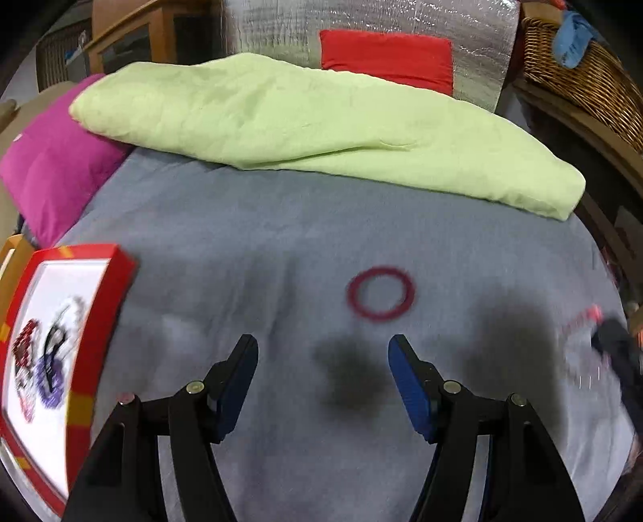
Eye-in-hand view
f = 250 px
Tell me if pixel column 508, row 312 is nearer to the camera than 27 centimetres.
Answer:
yes
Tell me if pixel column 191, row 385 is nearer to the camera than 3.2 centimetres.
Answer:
no
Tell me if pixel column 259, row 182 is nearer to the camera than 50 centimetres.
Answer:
yes
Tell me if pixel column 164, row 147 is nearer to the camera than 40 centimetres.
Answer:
yes
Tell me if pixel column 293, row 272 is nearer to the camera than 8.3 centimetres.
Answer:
no
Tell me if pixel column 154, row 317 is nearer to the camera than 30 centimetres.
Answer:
yes
